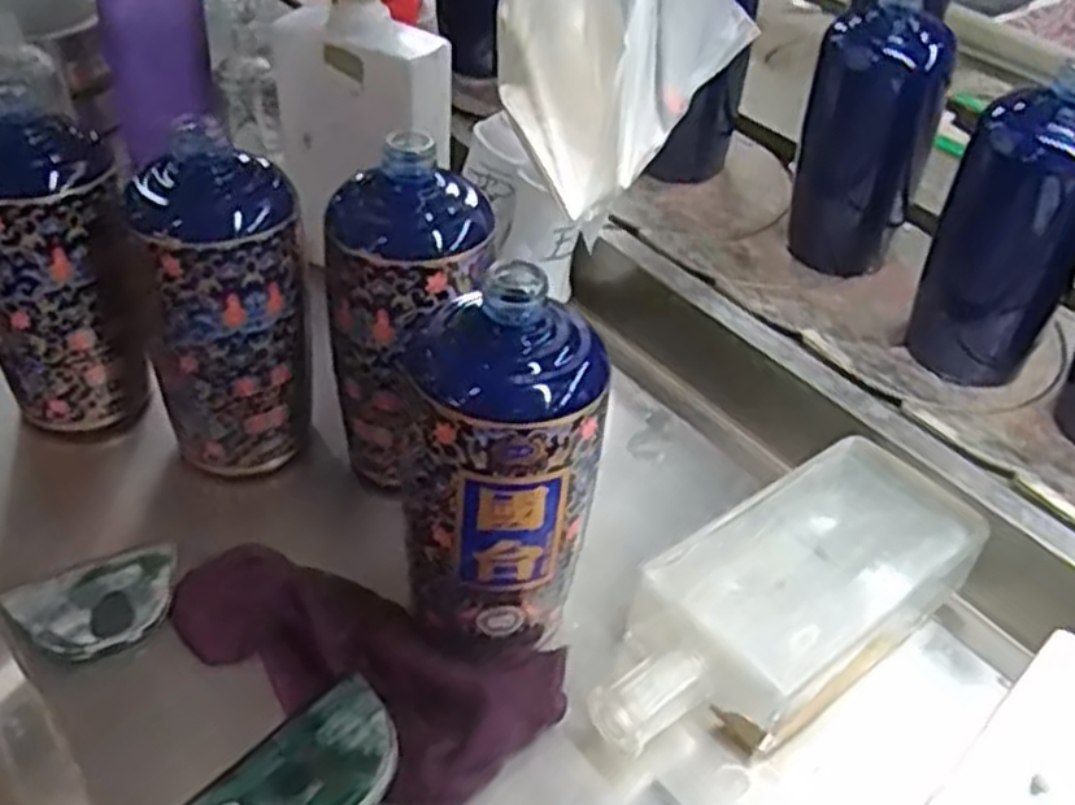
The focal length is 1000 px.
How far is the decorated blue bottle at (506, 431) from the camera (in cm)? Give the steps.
Endpoints: (511, 260), (511, 648)
Physical span ≈ 16.5 cm
Apparent span = 648 - 260 = 388 px
Depth = focal length * physical span / apparent span = 1000 * 16.5 / 388 = 42.5 cm
